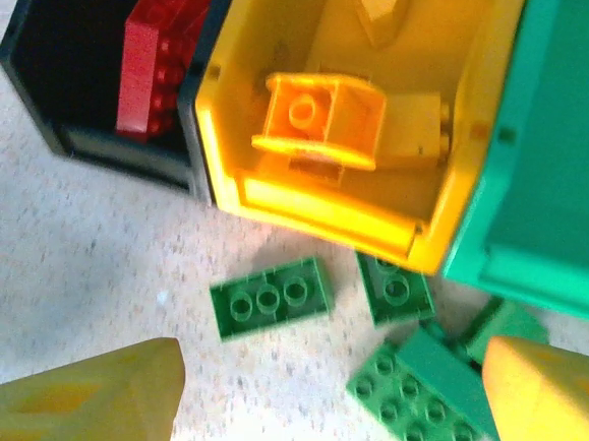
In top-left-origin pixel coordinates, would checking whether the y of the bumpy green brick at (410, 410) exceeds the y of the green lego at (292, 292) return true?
Yes.
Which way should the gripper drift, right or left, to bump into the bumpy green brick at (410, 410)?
Right.
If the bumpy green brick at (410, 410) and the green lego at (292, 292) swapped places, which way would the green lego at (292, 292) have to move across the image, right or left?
Right.
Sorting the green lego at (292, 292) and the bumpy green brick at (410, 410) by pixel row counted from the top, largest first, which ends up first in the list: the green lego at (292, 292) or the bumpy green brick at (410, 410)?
The bumpy green brick.
